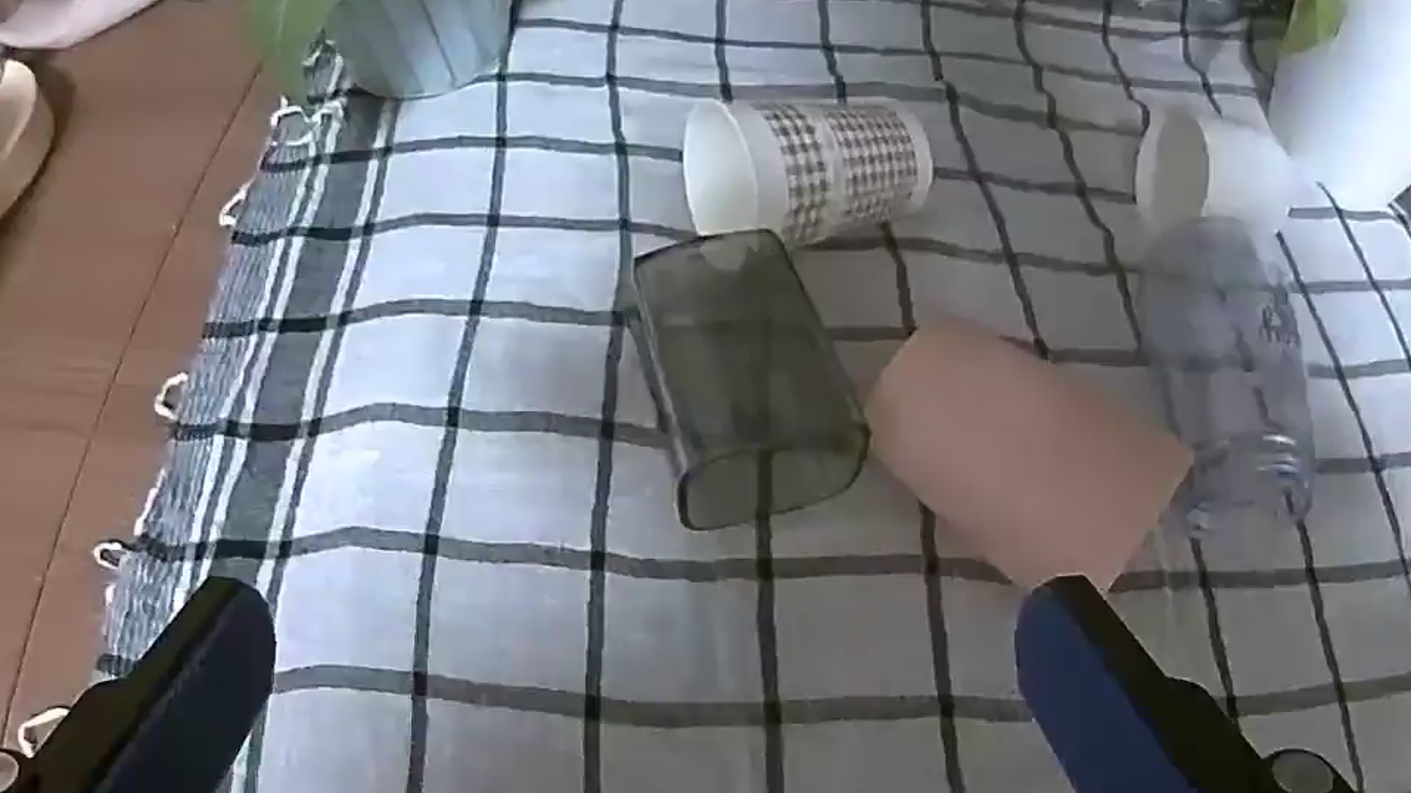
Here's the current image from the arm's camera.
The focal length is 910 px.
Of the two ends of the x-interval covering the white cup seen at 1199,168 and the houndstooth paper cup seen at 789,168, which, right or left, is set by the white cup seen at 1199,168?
right

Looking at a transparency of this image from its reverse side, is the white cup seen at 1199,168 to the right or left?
left

